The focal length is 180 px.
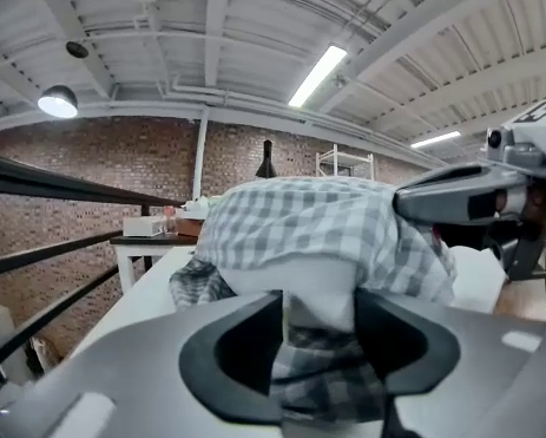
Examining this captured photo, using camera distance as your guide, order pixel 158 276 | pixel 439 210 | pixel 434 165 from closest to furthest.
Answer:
pixel 439 210, pixel 158 276, pixel 434 165

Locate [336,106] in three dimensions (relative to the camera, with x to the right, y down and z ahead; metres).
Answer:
(1.183, -2.238, 2.980)

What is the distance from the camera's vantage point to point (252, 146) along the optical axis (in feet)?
9.931

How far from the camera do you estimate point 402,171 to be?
398.0cm

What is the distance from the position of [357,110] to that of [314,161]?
1.449m

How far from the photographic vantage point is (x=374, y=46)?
1353mm

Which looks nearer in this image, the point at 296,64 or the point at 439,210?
the point at 439,210

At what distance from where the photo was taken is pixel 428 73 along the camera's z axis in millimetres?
1513

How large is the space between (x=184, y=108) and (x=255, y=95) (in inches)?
48.79

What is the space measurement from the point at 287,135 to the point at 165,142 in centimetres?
211.8

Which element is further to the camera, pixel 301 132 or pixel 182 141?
pixel 301 132

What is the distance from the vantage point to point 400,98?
229.8 centimetres

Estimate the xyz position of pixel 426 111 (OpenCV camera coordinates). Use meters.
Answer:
(2.657, -1.936, 2.098)

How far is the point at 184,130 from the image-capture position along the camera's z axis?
2.725 meters

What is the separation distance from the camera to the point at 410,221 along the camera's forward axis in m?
0.103

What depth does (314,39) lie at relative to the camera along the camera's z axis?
1.542 metres

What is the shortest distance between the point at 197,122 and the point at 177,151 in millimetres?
593

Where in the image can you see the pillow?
(321, 281)
